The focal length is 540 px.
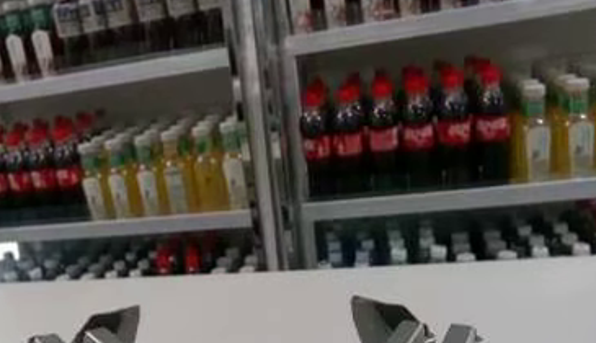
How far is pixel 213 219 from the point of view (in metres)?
1.21

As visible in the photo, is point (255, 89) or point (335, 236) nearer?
point (255, 89)

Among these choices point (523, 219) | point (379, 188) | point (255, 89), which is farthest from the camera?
point (523, 219)

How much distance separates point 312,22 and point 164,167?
1.529 feet

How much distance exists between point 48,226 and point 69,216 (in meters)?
0.06

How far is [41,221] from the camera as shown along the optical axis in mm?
1305

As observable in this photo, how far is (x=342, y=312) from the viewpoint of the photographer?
1.834 ft

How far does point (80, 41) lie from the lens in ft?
4.08

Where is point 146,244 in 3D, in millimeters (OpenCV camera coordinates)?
(-429, 204, 1479)

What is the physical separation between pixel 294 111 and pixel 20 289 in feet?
2.22

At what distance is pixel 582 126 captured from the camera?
3.600 ft

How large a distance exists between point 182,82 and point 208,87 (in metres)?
0.07

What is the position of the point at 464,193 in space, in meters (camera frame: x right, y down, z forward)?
(0.329, 0.046, 1.128)

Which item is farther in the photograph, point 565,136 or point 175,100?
point 175,100

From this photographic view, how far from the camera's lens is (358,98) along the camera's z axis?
1.18 m

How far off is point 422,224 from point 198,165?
0.55 m

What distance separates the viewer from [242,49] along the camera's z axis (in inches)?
41.22

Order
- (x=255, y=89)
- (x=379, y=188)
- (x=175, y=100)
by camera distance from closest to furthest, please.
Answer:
(x=255, y=89), (x=379, y=188), (x=175, y=100)

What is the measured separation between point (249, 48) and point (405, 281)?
602mm

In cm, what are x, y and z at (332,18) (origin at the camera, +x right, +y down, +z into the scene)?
(6.7, -31.7, 116.2)

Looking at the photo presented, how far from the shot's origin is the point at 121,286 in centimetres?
68.4

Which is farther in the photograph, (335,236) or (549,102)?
(335,236)

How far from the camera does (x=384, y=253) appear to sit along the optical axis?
1.26 meters
